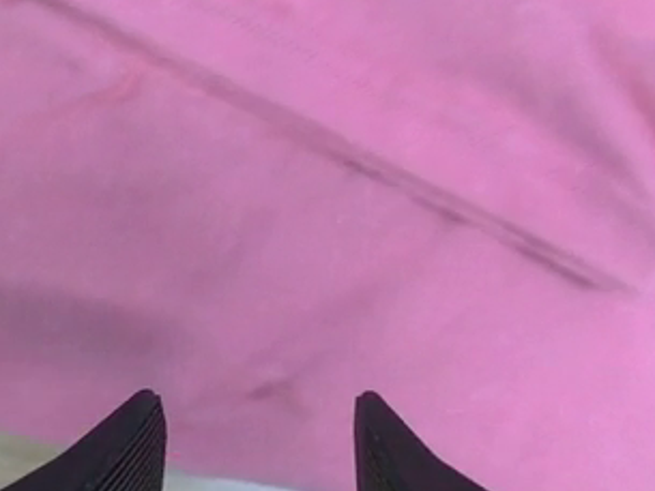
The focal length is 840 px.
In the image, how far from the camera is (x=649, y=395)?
254 mm

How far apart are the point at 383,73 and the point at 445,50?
19 mm

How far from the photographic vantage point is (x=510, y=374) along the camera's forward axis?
238mm

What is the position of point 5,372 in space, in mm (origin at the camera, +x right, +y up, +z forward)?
(-80, -31, 202)

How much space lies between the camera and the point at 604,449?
0.251 meters

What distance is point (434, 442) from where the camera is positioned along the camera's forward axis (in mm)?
232

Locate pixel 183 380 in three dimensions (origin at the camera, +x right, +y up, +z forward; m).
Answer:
(-0.038, -0.036, 0.217)

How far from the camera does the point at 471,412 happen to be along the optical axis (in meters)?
0.234

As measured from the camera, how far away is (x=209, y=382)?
21.9cm

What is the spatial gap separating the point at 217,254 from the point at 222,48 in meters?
0.051

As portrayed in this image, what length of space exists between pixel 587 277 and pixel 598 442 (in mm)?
50

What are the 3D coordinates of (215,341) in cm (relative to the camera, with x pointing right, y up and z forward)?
(-2.9, -2.5, 21.9)

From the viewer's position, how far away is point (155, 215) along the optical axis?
0.210 m

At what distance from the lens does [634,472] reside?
25.5 centimetres

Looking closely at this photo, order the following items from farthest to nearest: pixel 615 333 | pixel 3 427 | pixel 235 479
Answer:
pixel 615 333 > pixel 235 479 > pixel 3 427

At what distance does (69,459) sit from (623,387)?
0.621 feet

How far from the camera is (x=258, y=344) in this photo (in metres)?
0.222

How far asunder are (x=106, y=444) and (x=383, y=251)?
0.128m

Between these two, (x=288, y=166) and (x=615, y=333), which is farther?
(x=615, y=333)

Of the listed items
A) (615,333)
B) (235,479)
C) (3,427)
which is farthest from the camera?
(615,333)

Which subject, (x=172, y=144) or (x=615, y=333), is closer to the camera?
(x=172, y=144)

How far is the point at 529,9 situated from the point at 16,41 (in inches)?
5.26
